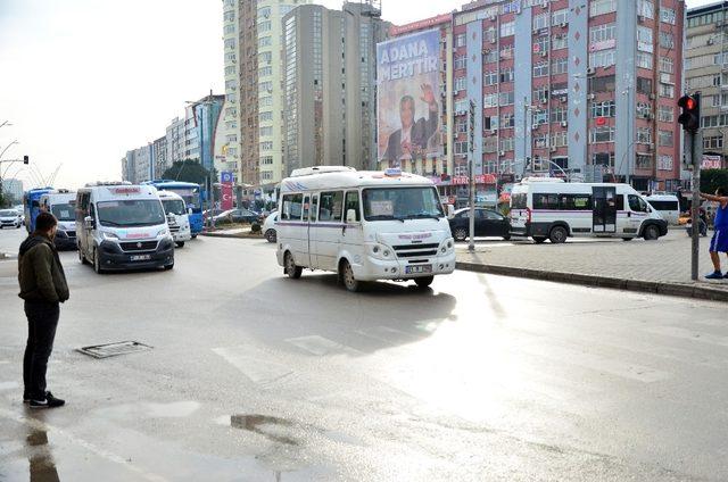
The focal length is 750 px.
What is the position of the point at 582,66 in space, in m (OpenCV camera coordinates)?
(22.27, -17.75, 75.81)

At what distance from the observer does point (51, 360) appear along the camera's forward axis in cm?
796

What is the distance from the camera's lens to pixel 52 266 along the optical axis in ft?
20.7

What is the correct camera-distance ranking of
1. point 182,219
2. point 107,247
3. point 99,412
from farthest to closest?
point 182,219
point 107,247
point 99,412

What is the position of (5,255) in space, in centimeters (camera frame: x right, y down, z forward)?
(-1266, 50, 2630)

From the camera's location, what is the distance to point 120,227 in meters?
18.7

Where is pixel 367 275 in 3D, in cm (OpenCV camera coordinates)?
(7, 61, 1314)

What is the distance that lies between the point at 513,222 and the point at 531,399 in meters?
25.7

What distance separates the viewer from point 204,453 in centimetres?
488

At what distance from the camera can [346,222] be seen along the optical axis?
45.4ft

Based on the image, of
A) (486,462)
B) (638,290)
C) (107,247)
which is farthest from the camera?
(107,247)

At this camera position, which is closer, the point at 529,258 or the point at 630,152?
the point at 529,258

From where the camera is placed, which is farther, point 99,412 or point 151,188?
point 151,188

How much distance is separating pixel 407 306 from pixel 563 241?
801 inches

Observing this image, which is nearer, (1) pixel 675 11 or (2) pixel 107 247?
(2) pixel 107 247

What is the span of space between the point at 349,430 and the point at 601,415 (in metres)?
1.90

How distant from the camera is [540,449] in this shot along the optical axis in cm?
485

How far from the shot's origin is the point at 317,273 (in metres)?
17.6

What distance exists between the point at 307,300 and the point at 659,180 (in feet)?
230

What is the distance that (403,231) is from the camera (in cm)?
1326

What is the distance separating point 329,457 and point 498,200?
70.3 metres

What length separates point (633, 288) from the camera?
44.7ft

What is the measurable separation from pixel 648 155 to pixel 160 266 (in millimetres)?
65325
